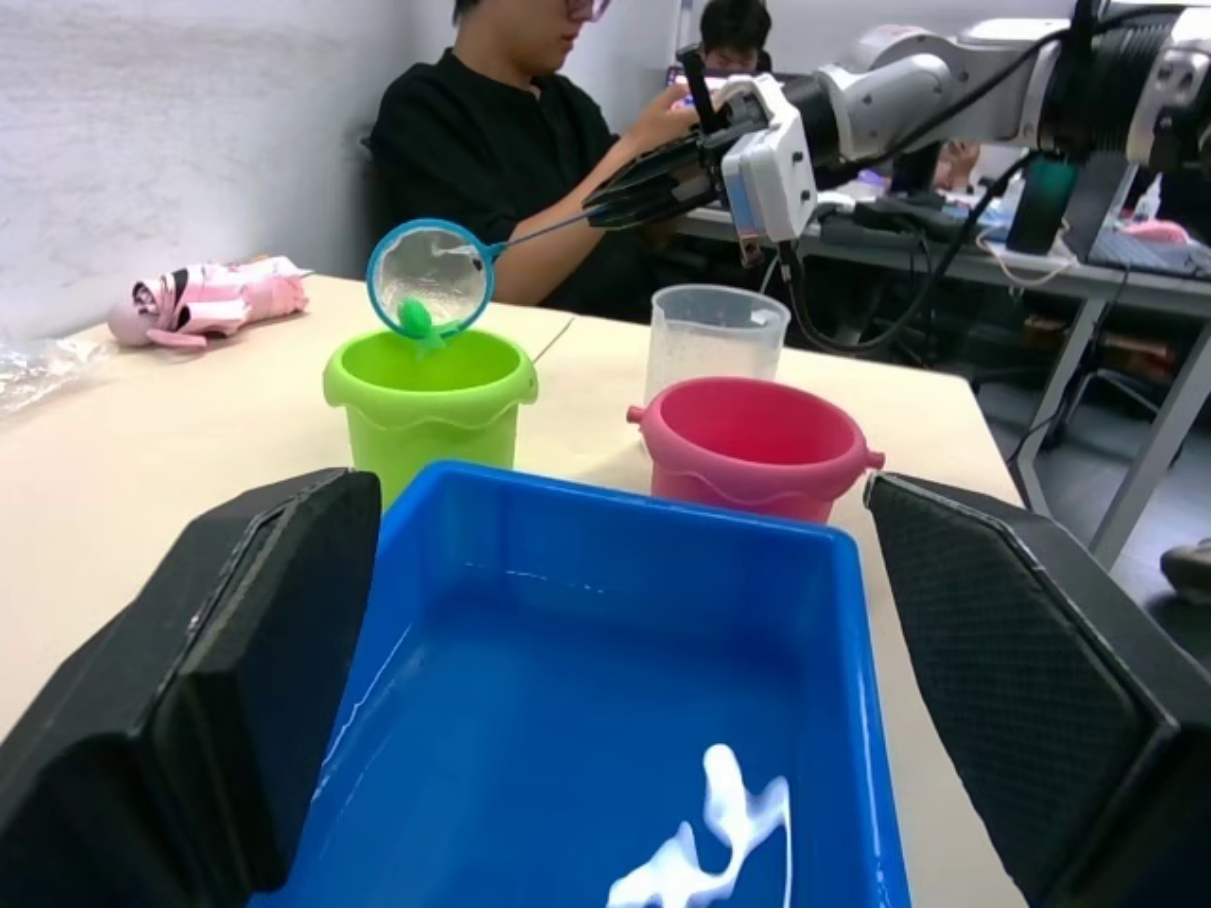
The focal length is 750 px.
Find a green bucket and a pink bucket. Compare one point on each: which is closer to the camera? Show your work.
Green bucket: at (443, 405), depth ≈ 37.3 cm
Pink bucket: at (784, 445), depth ≈ 42.1 cm
Depths: 37.3 < 42.1
Answer: green bucket
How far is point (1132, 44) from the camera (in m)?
0.343
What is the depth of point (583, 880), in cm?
24.3
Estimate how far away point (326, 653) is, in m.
0.078
